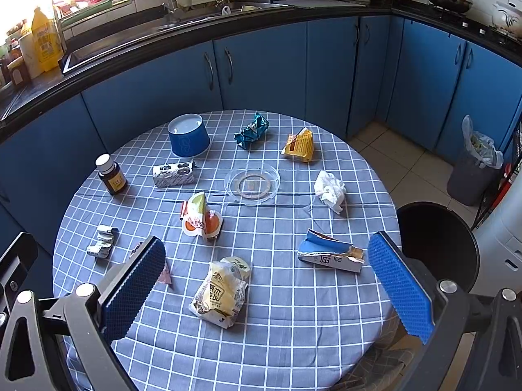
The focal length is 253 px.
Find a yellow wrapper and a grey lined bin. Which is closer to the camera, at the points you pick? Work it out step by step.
Yellow wrapper: pixel (300, 145), depth ~ 44.2 cm
Grey lined bin: pixel (472, 169), depth ~ 91.5 cm
Compare the depths: 44.2 < 91.5
Answer: yellow wrapper
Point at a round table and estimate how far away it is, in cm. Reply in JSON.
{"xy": [292, 332], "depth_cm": 24.0}
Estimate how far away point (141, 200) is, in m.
0.40
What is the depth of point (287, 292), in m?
0.28
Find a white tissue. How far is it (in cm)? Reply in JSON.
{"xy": [331, 189], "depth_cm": 35.8}
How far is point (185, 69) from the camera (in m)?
0.62
